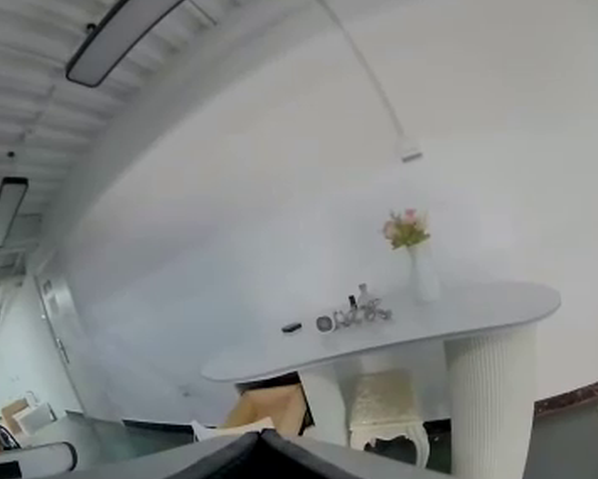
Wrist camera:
the point at (34, 424) z-depth: 2139 mm.
straight-line distance the point at (231, 189) to the point at (34, 424): 5223 mm.
the point at (465, 351) camera distance: 609 mm.
the point at (231, 189) depth value: 1331 mm.
